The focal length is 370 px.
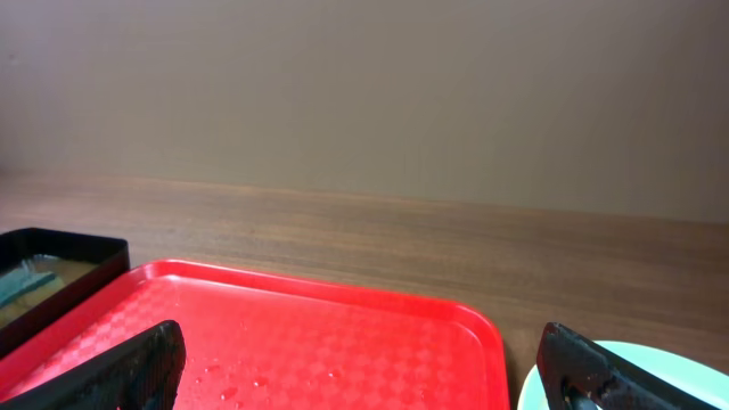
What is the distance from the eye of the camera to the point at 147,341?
79 mm

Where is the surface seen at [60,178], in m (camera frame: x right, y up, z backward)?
(-0.623, 0.053, -0.759)

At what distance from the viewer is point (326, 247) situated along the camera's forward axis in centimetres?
49.4

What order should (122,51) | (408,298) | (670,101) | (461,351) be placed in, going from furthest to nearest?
(122,51), (670,101), (408,298), (461,351)

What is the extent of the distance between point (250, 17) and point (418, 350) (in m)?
0.538

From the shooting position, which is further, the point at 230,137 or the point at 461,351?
the point at 230,137

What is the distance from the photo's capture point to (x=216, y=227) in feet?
1.817

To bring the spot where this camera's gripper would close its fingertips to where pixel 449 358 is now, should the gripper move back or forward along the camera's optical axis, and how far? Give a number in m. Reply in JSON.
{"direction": "forward", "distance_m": 0.226}

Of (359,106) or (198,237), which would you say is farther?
(359,106)

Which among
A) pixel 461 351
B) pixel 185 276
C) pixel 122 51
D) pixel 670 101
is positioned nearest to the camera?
pixel 461 351

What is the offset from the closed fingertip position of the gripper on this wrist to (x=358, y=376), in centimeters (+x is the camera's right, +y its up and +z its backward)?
(-0.2, -10.8, -21.0)

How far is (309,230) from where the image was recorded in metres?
0.538

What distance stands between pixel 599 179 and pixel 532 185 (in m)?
0.094

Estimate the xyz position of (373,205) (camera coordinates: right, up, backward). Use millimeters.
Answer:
(20, -3, -612)

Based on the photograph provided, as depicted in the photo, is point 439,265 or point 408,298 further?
point 439,265

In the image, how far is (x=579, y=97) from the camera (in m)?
0.515

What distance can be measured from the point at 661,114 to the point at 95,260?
0.767 meters

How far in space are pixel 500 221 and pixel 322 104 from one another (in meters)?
0.335

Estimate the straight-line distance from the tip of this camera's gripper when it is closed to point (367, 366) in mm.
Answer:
243

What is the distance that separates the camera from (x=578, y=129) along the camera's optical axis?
20.98 inches

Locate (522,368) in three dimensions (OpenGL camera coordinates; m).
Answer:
(0.137, -0.140, -0.312)

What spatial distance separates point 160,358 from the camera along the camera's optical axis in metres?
0.083

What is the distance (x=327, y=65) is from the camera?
0.578 m

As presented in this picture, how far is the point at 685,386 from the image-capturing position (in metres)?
0.277

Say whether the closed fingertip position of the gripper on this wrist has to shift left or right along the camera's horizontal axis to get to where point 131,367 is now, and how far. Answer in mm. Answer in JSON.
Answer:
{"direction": "left", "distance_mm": 46}

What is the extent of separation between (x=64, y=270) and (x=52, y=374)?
0.179m

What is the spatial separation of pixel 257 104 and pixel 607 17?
0.524m
